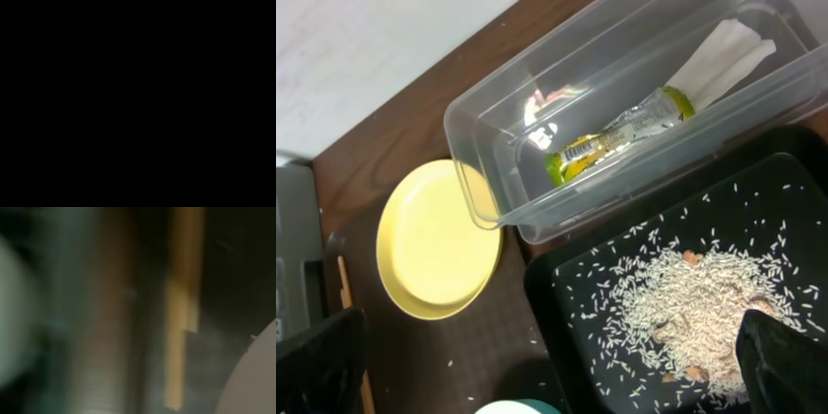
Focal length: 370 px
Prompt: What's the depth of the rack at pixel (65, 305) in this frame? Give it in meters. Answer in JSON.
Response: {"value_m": 0.205}

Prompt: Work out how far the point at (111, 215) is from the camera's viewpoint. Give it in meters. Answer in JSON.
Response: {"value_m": 0.206}

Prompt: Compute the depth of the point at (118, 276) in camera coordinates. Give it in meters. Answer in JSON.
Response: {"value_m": 0.207}

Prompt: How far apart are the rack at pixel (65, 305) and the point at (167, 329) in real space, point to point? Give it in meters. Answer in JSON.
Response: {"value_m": 0.055}

